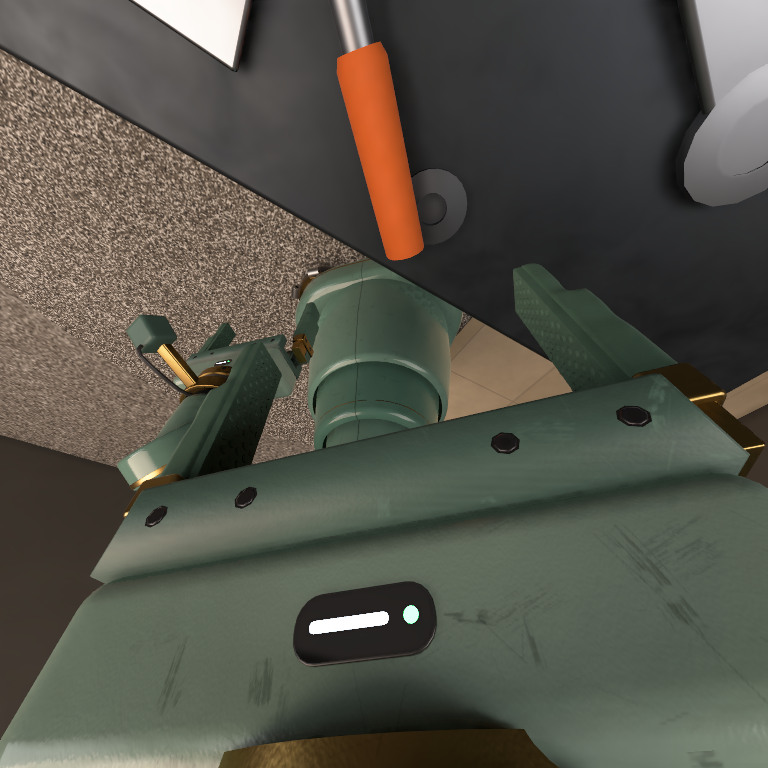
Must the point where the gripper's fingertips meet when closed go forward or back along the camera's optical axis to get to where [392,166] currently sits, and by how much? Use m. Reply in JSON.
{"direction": "forward", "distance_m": 0.034}

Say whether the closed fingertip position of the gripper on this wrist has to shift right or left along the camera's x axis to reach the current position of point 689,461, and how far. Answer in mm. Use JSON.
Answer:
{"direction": "right", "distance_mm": 42}

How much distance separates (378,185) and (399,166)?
1.5 centimetres

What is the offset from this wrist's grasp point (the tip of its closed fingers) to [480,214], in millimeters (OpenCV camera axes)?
(64, -88, 76)

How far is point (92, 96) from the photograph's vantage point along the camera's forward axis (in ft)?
0.633

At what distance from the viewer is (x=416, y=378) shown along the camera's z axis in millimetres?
672

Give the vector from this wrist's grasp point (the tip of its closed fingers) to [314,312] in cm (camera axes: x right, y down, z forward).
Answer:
(-8.4, -6.0, 25.5)

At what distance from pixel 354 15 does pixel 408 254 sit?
0.108m

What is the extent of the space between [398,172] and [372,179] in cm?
1.5

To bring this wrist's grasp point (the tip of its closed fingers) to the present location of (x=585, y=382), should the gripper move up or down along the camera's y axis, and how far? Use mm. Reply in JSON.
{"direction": "down", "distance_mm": 25}

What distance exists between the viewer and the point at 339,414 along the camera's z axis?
1.992ft

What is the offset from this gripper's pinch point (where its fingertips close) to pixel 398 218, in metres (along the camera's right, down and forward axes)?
(0.008, -0.073, 0.052)

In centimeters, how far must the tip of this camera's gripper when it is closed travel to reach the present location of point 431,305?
71.3

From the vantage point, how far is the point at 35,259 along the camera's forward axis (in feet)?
3.638

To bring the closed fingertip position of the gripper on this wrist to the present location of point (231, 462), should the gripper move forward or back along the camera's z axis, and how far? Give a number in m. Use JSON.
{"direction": "back", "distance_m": 0.038}

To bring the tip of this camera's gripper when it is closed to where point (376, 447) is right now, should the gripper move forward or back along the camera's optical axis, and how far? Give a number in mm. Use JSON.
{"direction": "back", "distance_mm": 84}

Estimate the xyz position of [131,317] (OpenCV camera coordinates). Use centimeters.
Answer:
(-92.9, -24.5, 124.7)

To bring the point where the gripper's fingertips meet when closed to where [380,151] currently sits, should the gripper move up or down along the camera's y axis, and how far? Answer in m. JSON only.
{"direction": "up", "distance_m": 0.098}

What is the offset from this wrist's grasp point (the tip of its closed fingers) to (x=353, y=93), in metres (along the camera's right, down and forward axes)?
(-0.016, -0.116, 0.015)

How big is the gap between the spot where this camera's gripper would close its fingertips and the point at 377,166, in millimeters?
99
